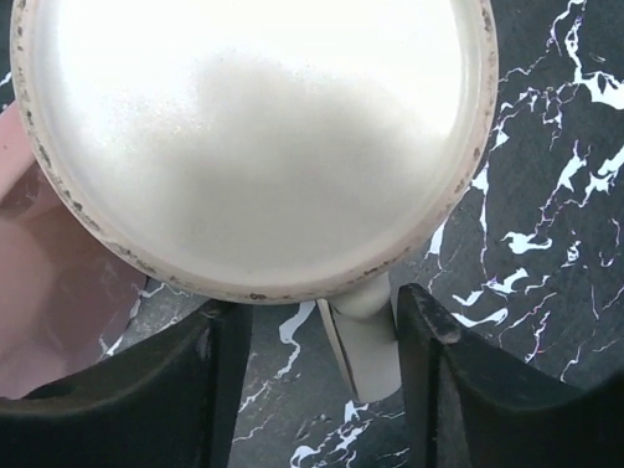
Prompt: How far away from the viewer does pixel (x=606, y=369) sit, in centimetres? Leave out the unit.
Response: 24.8

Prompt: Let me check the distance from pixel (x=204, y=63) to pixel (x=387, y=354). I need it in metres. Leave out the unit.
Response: 0.085

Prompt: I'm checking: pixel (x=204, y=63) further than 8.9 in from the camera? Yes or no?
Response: No

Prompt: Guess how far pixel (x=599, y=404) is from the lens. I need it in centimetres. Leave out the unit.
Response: 3.8

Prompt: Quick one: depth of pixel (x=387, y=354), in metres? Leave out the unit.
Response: 0.142

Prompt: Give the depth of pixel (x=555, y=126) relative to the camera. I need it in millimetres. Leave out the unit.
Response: 230

